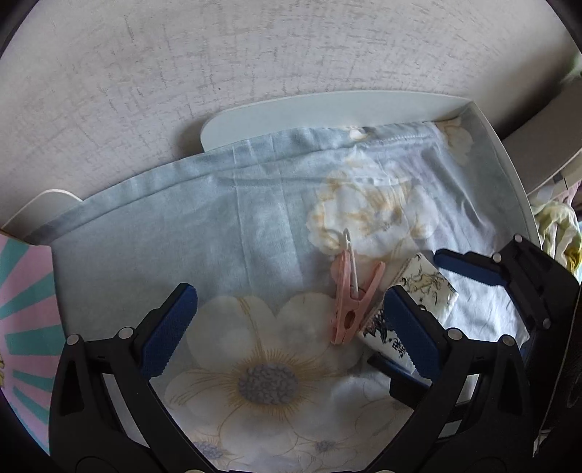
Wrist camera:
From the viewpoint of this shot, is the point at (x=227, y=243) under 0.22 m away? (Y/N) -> Y
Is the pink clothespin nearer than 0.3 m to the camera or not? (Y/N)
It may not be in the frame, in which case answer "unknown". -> Y
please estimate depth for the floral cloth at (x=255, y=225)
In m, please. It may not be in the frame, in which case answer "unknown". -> Approximately 0.13 m.
